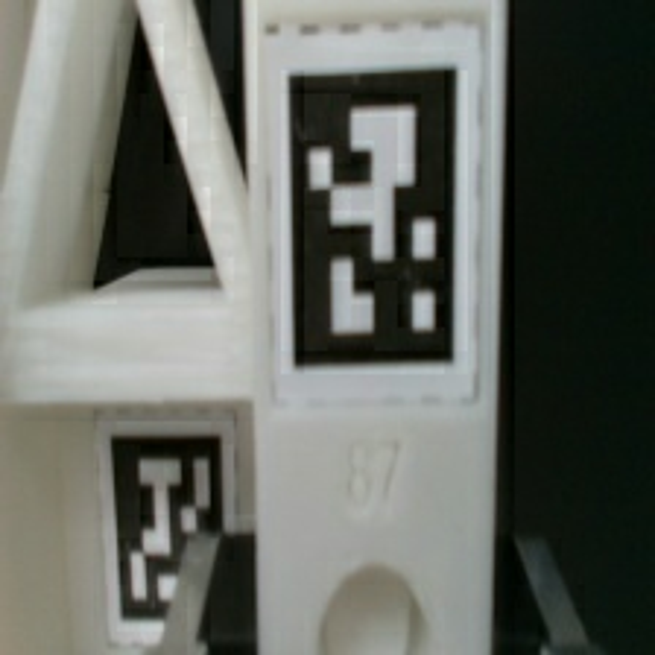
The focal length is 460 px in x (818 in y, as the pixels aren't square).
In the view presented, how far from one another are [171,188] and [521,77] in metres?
0.132

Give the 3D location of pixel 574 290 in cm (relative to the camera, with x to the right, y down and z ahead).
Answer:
(9.2, -0.7, 17.6)

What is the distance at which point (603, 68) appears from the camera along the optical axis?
0.547ft

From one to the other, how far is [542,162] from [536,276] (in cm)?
2.4

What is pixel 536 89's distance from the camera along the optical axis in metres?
0.169

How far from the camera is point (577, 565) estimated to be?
0.187 m

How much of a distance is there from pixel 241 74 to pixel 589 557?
173mm

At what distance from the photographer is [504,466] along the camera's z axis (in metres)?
0.184

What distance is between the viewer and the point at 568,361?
0.588 feet

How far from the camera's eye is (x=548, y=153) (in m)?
0.171

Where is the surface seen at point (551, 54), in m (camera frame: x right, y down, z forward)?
(0.079, -0.054, 0.167)

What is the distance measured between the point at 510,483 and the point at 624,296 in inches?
2.29

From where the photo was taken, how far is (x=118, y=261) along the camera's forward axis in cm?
18.1

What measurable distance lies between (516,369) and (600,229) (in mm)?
42

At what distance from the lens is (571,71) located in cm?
16.7

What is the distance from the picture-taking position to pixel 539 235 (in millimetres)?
175

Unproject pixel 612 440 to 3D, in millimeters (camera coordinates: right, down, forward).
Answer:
(109, 26, 181)

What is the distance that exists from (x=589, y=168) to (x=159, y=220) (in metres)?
0.162
